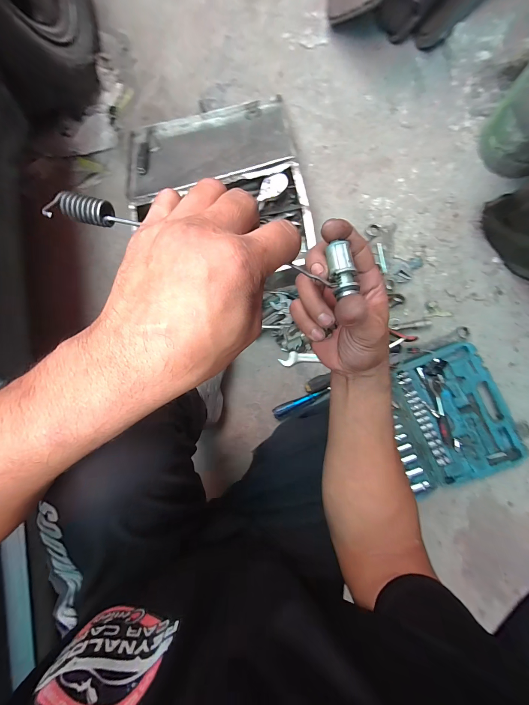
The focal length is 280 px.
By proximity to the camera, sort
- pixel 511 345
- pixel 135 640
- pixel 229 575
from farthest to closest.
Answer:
pixel 511 345 → pixel 229 575 → pixel 135 640

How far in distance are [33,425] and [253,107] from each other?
2.995 ft

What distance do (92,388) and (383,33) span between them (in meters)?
1.072

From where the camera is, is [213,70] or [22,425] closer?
[22,425]

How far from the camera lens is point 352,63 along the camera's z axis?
714 millimetres

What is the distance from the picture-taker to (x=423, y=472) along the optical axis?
0.627m

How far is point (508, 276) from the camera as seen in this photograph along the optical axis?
24.72 inches

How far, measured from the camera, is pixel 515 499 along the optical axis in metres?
0.628

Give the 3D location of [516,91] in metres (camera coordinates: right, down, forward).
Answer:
(0.480, -0.496, 0.525)

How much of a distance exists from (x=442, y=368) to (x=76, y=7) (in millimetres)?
1310

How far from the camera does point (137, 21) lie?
2.635 feet

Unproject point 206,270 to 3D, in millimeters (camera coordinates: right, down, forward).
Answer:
(-26, -37, 126)

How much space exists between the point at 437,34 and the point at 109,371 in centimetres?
102.5

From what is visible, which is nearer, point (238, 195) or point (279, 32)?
point (238, 195)

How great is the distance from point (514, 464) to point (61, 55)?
1392 millimetres

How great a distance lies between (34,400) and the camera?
0.447 feet

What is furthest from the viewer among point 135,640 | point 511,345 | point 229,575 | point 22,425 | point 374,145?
point 374,145

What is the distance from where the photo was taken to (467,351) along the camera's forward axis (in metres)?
0.623

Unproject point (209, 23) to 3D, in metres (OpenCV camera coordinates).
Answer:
(-0.154, -0.924, 0.775)

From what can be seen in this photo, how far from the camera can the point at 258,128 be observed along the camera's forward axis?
70.3 cm

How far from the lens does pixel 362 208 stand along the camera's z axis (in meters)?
0.698

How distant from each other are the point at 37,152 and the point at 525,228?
1.153 metres

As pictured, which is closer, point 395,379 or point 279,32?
point 395,379
